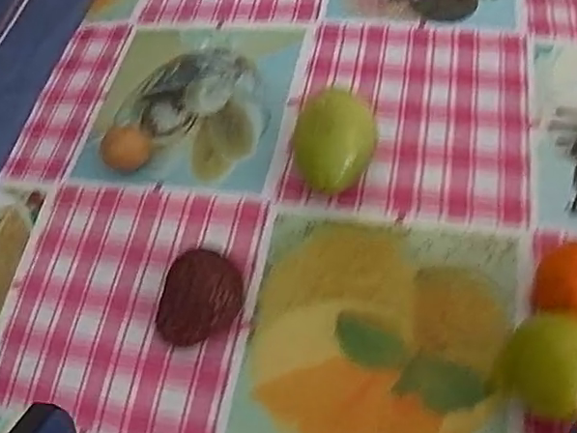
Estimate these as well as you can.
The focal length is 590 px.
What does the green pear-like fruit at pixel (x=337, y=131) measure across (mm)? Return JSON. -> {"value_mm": 37}
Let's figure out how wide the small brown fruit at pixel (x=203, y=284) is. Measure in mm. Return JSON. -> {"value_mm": 34}
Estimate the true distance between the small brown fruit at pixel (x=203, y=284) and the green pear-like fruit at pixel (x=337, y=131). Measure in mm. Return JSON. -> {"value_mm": 88}
